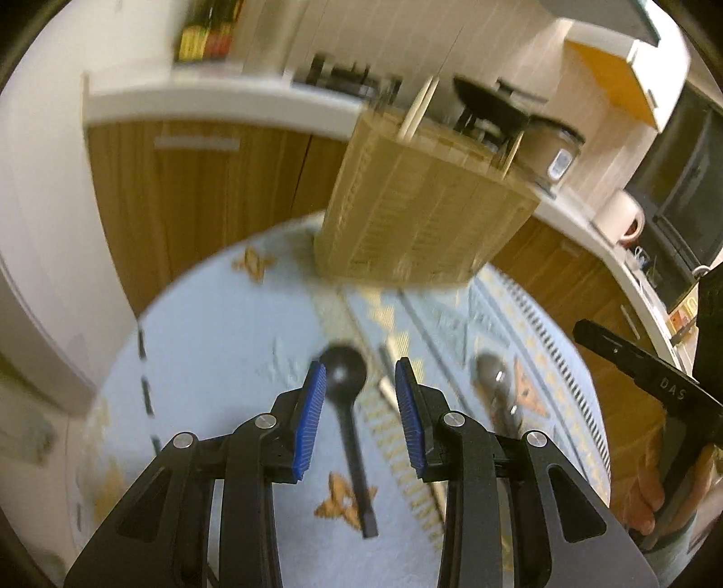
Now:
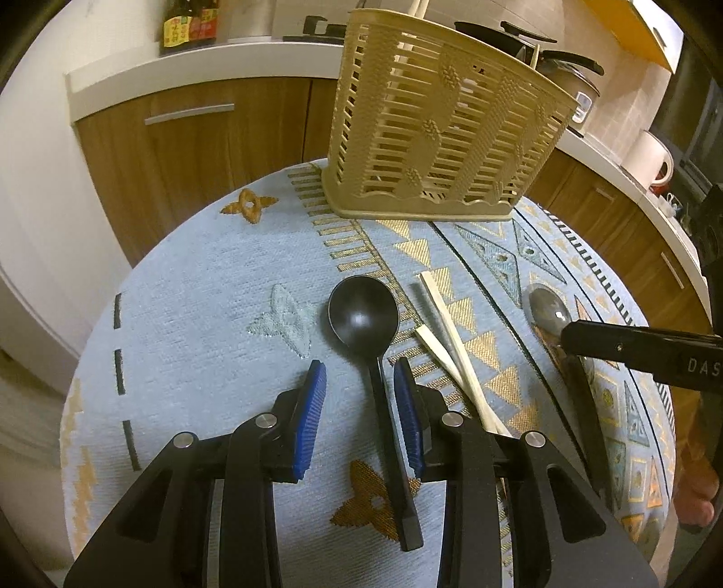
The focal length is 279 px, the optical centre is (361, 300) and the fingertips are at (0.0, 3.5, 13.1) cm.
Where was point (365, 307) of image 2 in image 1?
[344, 365]
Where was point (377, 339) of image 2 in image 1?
[351, 389]
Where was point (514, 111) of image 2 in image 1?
[484, 209]
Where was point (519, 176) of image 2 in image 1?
[481, 254]
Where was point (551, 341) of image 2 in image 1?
[488, 397]
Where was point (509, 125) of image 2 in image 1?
[478, 219]
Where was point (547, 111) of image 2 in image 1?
[513, 205]
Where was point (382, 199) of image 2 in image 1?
[363, 270]
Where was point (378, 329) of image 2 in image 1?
[352, 382]
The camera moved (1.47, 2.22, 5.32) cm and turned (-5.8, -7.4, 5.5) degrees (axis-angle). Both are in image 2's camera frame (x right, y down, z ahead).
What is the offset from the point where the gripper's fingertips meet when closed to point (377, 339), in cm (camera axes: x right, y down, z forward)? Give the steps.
Match in image 1: (351, 389)
Lens distortion: too large to triangulate
Depth ~ 14.0 cm
Right of the camera = (x - centre x) * depth / focal length = (377 - 361) * 14.0 / 279 = 0.8 cm
Down from the camera = (y - centre y) * depth / focal length = (339 - 300) * 14.0 / 279 = 2.0 cm
From the fingertips = (right, down, depth) - fingertips = (0.8, 2.0, 14.0) - (0.0, 3.5, 13.1) = (0.8, -1.5, 0.9) cm
Is that point where the fingertips would close? maybe
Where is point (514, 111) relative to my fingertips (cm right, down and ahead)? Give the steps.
Match in image 1: (484, 209)
Lens distortion: too large to triangulate
Depth ~ 13.7 cm
Right of the camera ~ 10.6 cm
Down from the camera ~ -13.0 cm
From the fingertips = (right, down, depth) - fingertips = (10.6, -13.0, 13.7) - (0.0, 3.5, 13.1) = (10.6, -16.5, 0.6) cm
Is that point where the fingertips would close? no
